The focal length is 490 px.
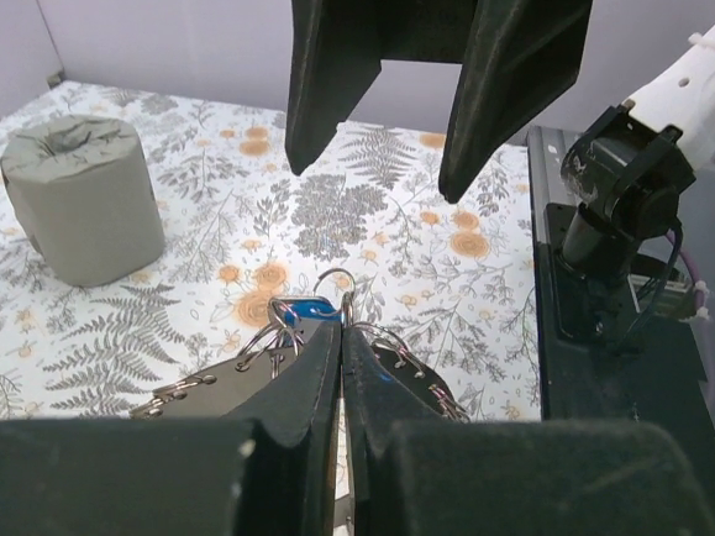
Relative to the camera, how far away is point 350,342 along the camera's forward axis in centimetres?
12.2

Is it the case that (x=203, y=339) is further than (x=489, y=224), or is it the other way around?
(x=489, y=224)

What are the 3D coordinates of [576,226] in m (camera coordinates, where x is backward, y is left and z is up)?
(-0.444, -0.199, 0.038)

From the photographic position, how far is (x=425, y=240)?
0.500m

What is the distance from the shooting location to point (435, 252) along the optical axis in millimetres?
487

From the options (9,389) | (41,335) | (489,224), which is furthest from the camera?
(489,224)

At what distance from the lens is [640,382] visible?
0.382m

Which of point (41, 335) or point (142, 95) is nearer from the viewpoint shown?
point (41, 335)

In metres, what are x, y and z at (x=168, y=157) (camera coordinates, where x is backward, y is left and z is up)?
(-0.595, 0.234, 0.137)

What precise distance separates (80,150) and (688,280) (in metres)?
0.556

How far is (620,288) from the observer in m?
0.451

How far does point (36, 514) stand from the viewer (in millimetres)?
29

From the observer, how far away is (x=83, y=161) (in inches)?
14.53

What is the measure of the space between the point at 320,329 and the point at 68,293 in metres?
0.376

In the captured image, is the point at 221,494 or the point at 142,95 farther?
the point at 142,95

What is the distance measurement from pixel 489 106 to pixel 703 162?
12.75 inches

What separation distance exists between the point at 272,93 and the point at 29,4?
1.243 ft

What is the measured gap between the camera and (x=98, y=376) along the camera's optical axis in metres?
0.359

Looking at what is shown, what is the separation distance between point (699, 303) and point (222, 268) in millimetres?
445

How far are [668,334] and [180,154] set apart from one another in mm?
559

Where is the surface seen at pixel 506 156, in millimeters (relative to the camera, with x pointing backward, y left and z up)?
(-638, -195, 146)

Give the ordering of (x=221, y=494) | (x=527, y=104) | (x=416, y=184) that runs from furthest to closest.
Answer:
(x=416, y=184), (x=527, y=104), (x=221, y=494)

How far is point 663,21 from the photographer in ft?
1.905
